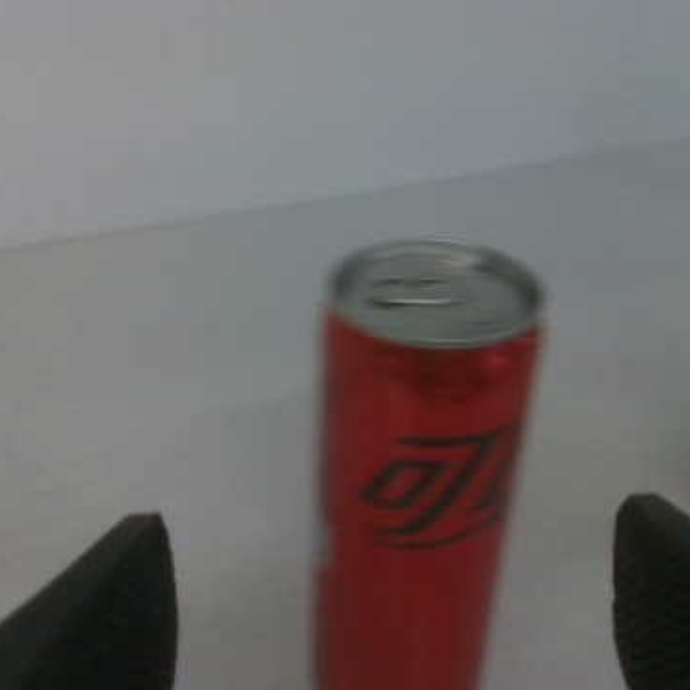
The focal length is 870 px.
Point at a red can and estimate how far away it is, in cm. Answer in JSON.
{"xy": [432, 344], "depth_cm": 18.9}
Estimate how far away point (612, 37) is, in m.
0.70
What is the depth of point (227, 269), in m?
0.55
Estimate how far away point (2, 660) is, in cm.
8.0
